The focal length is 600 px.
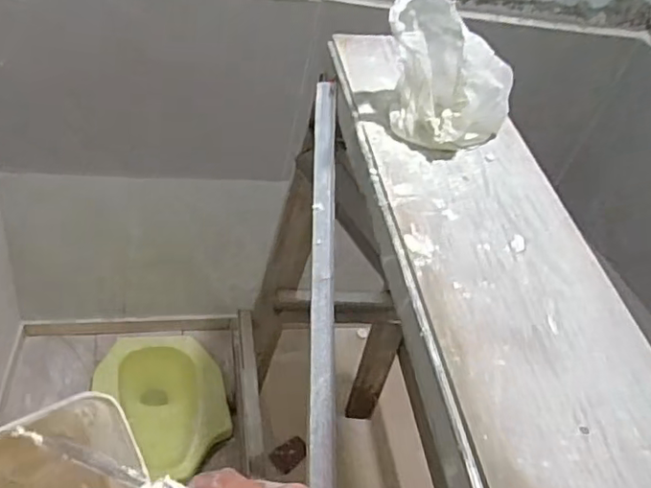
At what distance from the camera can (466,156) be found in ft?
2.464

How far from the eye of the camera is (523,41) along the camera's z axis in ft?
5.332

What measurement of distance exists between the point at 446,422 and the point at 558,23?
128.2 cm

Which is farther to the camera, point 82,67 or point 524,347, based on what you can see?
point 82,67

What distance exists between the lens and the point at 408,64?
0.719 meters

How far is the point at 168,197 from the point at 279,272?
509 mm

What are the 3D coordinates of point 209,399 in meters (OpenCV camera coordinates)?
(-0.316, 0.422, 1.582)

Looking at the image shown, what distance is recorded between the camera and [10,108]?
50.30 inches

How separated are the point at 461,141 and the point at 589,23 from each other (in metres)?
0.990

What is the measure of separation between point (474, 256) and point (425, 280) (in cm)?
7.1

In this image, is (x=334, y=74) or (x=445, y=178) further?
(x=334, y=74)

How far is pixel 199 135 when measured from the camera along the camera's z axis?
4.823 ft

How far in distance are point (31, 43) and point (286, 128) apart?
23.25 inches

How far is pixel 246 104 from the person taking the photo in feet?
4.686

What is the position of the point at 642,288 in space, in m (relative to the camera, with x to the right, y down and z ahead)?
(0.812, 0.117, 1.620)

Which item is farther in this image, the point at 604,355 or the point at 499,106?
the point at 499,106

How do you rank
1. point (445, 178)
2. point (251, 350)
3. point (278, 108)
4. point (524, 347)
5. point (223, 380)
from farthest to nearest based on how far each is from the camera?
point (223, 380) → point (278, 108) → point (251, 350) → point (445, 178) → point (524, 347)

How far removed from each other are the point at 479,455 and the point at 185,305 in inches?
53.98

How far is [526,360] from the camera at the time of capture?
544mm

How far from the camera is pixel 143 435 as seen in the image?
1.484 metres

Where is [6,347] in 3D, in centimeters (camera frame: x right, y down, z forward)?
(-86.7, 28.1, 154.0)

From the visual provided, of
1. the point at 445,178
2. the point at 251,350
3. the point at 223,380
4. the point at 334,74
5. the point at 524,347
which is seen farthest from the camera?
the point at 223,380

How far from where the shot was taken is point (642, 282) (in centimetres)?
162.0
